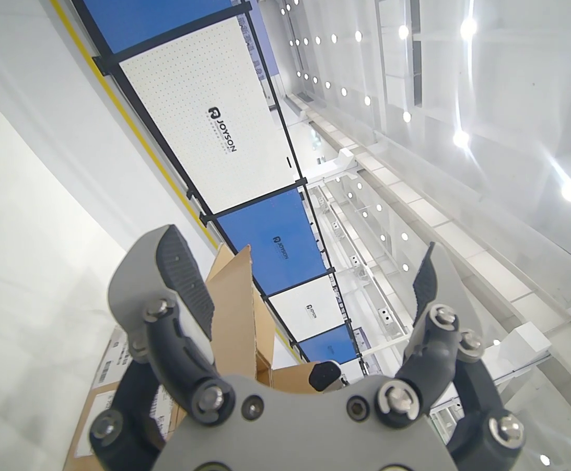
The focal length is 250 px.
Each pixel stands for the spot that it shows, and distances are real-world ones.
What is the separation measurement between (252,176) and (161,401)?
244.2cm

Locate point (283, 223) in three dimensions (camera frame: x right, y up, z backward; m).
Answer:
(-0.011, 0.148, -3.000)

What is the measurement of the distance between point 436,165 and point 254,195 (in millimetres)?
5099

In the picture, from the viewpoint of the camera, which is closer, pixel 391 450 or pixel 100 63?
pixel 391 450

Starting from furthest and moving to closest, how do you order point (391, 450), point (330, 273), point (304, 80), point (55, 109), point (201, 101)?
point (304, 80), point (330, 273), point (201, 101), point (55, 109), point (391, 450)

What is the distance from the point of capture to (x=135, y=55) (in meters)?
1.85

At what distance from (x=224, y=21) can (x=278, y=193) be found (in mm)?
1536

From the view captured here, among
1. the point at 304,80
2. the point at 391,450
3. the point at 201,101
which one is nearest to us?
the point at 391,450

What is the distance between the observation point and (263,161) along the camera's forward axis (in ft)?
8.24

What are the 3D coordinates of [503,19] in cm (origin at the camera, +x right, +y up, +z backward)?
(320.4, 321.6, -305.9)

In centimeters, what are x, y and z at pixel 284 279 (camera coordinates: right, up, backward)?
(-0.6, -62.0, -353.4)

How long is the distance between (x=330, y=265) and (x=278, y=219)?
3.590ft

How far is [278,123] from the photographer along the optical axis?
2.65 metres

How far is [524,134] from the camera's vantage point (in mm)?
3552

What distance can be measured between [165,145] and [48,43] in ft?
3.25

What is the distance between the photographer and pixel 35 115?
1.17 metres

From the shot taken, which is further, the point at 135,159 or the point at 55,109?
the point at 135,159

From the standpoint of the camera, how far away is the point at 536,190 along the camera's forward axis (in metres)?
3.75

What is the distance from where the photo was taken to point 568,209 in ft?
11.04

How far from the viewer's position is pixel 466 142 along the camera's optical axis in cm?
466.2

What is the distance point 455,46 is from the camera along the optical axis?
157.66 inches

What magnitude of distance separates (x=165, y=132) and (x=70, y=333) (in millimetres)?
2250
